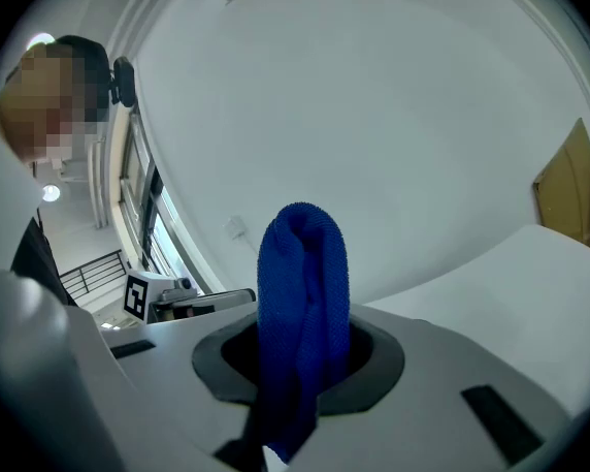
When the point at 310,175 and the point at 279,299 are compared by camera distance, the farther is the point at 310,175.
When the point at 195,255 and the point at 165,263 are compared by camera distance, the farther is the point at 165,263.
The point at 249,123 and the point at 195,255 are 155 cm apart.
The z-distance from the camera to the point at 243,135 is 54 cm.
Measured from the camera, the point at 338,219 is 50 cm away.
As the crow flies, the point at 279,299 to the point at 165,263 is 282 cm.
